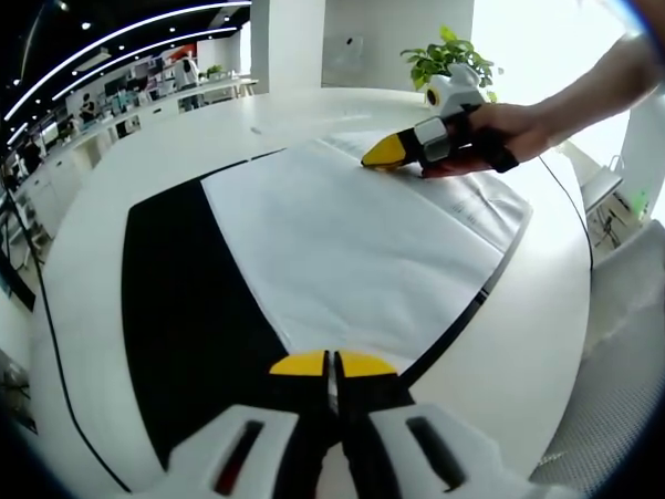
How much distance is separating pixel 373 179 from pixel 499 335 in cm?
19.8

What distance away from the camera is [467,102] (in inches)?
7.74

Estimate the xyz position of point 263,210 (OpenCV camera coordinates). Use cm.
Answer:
(-6.4, -3.6, 21.0)

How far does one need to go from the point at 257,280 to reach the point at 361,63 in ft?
10.84

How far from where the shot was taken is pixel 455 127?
200mm

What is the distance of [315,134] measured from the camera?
1.244ft

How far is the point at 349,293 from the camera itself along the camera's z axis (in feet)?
0.49

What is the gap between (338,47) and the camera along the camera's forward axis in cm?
236.2

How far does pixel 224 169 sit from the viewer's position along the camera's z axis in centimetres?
27.8

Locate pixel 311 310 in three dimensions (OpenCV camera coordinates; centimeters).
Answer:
(-1.3, 3.8, 14.1)

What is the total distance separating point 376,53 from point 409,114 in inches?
99.83

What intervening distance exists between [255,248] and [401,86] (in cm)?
290.5

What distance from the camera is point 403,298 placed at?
14.8 centimetres

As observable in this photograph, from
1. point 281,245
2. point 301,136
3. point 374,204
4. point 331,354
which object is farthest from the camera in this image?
point 301,136

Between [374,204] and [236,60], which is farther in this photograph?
[236,60]

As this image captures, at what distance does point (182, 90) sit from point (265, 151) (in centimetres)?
439.5

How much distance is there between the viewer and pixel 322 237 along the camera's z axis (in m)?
0.19

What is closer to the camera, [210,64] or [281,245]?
[281,245]

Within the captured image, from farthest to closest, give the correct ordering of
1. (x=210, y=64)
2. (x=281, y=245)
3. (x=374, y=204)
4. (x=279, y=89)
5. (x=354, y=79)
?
1. (x=210, y=64)
2. (x=354, y=79)
3. (x=279, y=89)
4. (x=374, y=204)
5. (x=281, y=245)

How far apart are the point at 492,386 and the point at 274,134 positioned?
0.45m

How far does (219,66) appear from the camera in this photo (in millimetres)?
3382

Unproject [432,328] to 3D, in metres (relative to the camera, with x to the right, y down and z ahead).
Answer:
(0.063, 0.050, 0.132)

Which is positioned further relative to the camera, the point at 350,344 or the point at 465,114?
the point at 465,114
